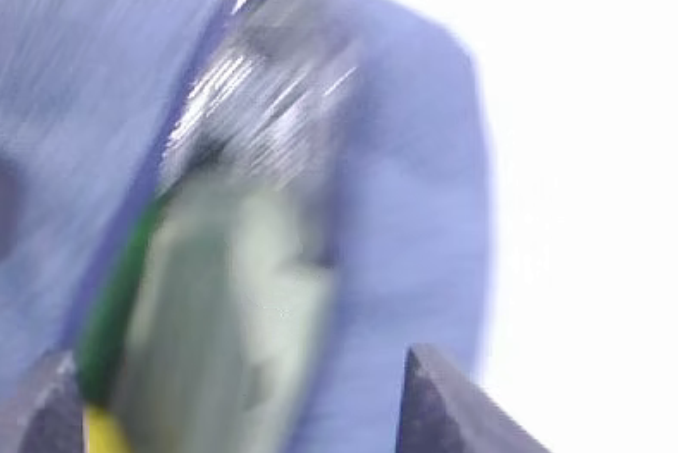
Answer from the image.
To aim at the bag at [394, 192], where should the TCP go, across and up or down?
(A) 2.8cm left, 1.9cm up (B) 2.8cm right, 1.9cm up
B
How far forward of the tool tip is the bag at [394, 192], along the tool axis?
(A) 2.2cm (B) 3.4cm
B
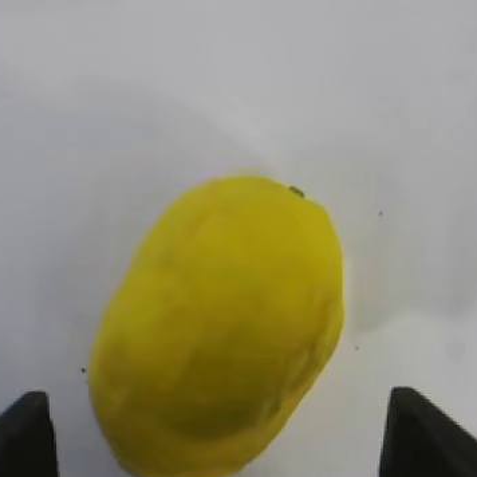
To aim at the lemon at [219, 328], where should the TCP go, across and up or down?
0.1cm right, 1.7cm up
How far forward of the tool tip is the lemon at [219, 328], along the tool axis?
1.0cm
